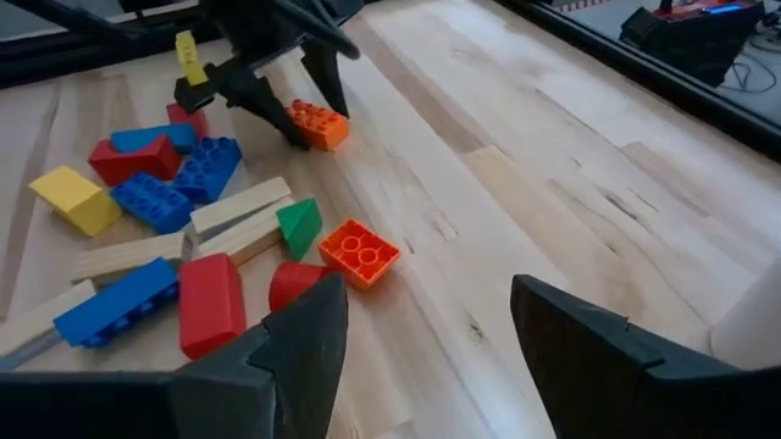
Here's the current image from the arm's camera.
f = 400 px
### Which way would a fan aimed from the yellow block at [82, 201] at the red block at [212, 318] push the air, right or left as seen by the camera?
right

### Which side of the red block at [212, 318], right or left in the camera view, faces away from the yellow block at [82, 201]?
right

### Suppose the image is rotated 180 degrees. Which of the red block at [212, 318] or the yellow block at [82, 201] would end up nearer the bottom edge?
the yellow block

